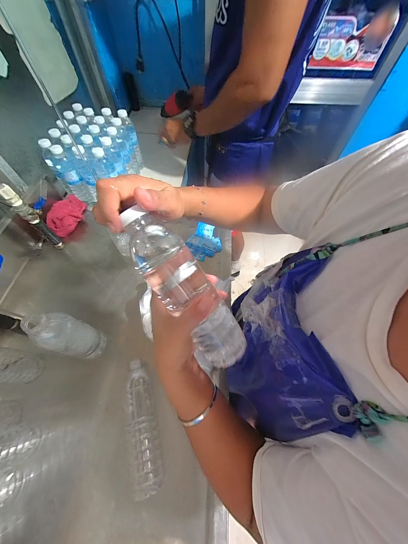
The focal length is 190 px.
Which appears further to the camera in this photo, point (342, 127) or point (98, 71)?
point (342, 127)

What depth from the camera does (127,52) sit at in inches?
35.22

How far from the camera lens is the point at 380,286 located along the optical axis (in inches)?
6.19

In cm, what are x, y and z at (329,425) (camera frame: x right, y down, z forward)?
(10.2, 12.5, 15.4)

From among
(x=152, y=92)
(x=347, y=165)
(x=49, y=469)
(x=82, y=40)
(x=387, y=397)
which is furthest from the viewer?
(x=152, y=92)

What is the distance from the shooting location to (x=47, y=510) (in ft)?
1.07

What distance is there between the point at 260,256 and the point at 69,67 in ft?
4.86

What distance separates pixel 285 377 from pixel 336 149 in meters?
1.73

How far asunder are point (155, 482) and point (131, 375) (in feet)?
0.57

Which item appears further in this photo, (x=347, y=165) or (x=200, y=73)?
(x=200, y=73)

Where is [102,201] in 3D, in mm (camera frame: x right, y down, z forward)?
(-89, -62, 166)

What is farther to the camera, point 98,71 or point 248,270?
point 248,270

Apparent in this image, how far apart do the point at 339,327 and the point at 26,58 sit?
39.96 inches

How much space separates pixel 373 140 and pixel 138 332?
1.78 m

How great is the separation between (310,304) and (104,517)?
1.614 ft

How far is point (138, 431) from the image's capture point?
0.33 metres

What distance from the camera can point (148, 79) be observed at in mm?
1012

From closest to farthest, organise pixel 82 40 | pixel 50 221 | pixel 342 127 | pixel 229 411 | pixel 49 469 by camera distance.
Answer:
1. pixel 229 411
2. pixel 49 469
3. pixel 50 221
4. pixel 82 40
5. pixel 342 127

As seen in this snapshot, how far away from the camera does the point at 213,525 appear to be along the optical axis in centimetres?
31.5

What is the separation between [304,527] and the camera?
15.2cm

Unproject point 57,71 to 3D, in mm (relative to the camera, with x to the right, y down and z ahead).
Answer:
(-501, -683, 648)

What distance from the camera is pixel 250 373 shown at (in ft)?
0.86

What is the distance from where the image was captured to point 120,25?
81.7 cm
